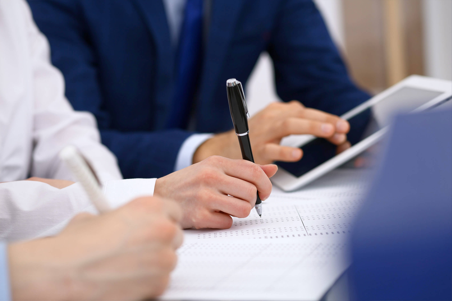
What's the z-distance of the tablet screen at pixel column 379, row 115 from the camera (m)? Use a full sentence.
The z-distance from the camera to the tablet screen at pixel column 379, row 115 is 0.590 m.
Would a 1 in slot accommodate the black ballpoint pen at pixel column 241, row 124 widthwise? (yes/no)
yes
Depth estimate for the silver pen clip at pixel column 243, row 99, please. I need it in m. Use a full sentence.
The silver pen clip at pixel column 243, row 99 lies at roughly 0.460 m from the camera.
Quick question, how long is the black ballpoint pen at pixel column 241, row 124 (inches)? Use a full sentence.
End to end, the black ballpoint pen at pixel column 241, row 124 spans about 5.0 in.
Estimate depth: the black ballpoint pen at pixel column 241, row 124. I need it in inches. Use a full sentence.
The black ballpoint pen at pixel column 241, row 124 appears at a camera distance of 18.2 in.
